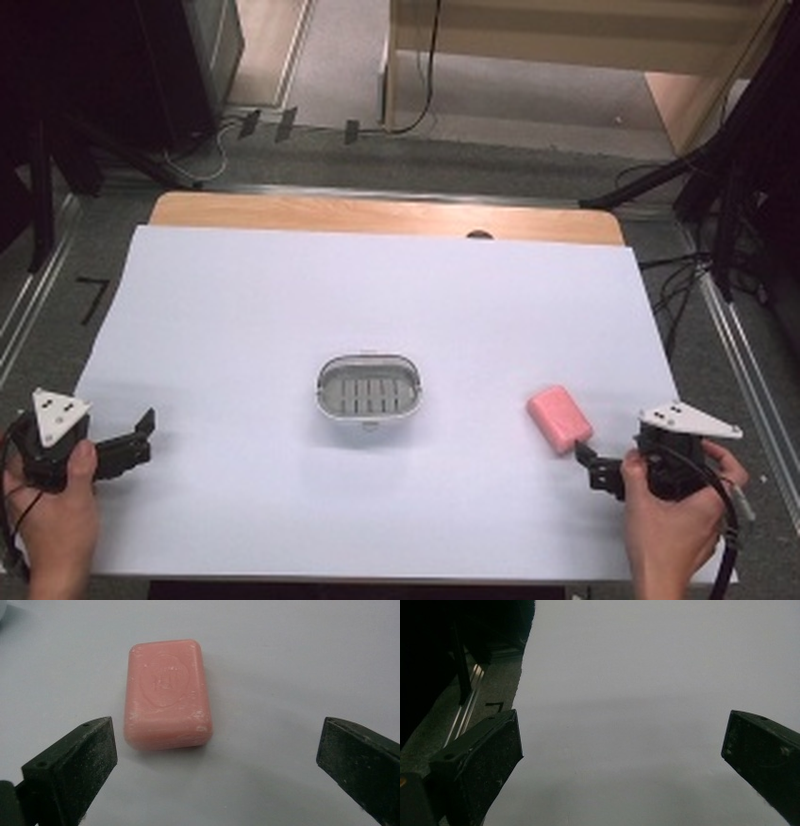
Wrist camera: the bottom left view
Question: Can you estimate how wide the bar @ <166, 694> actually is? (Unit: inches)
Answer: Best guess: 2.0 inches.

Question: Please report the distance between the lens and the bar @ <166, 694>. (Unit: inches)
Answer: I'd estimate 4.9 inches.

